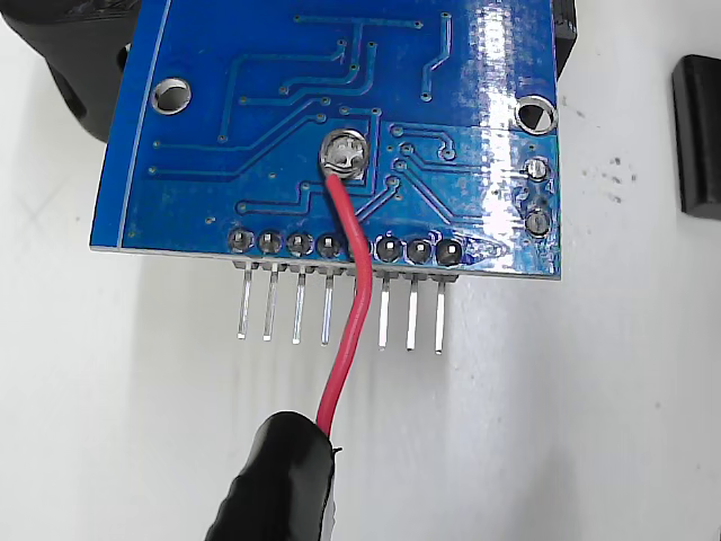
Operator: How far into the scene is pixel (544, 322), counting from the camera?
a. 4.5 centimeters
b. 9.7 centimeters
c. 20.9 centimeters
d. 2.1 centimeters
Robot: c. 20.9 centimeters
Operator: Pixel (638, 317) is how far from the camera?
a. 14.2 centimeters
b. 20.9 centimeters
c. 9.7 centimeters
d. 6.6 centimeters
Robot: b. 20.9 centimeters
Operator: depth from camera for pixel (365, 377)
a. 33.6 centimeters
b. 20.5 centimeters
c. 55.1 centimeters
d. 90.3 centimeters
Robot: b. 20.5 centimeters
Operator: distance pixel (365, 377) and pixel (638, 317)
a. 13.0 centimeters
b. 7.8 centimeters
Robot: b. 7.8 centimeters
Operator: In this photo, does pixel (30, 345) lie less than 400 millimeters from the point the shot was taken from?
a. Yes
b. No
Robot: a. Yes
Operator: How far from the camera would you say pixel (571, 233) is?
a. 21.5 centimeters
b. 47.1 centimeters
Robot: a. 21.5 centimeters
